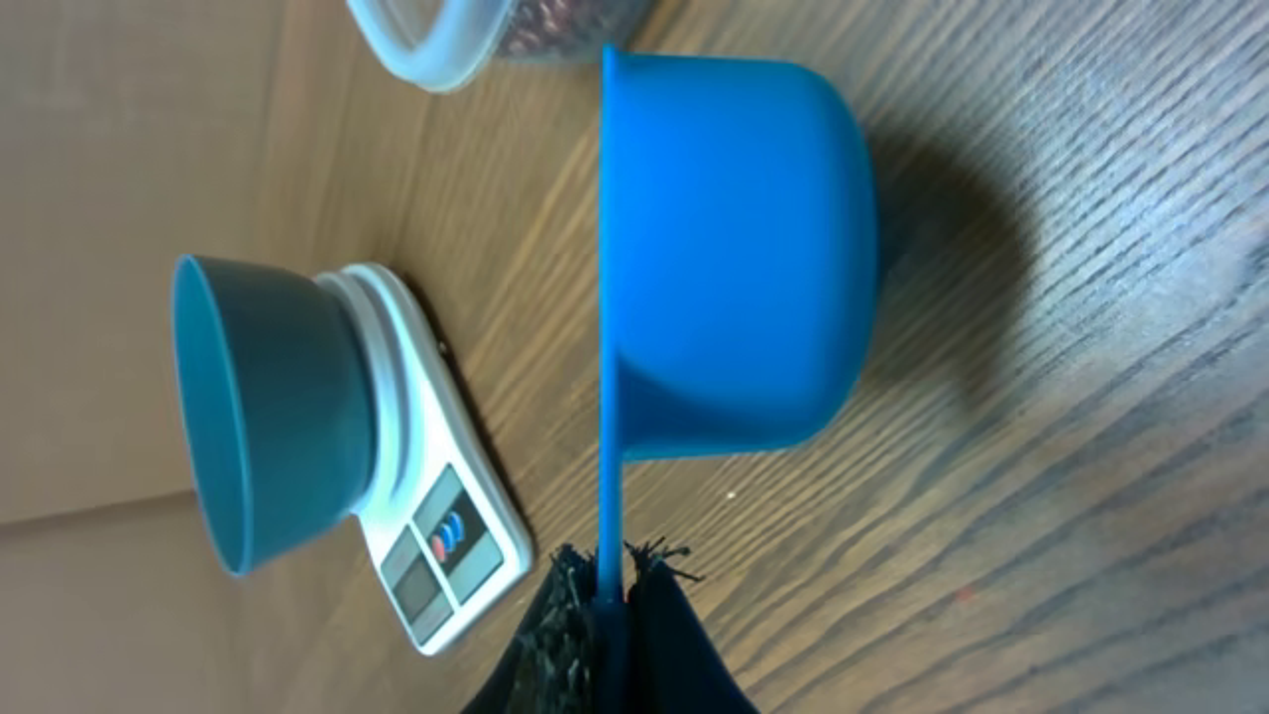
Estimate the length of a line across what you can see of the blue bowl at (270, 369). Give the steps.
Actual span ≈ 13.7 cm
Opposite edges: (249, 264), (303, 541)
Span in the image = √((303 − 249)² + (541 − 264)²) = 282 px
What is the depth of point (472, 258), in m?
0.318
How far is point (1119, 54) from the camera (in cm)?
12.7
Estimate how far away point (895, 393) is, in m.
0.168
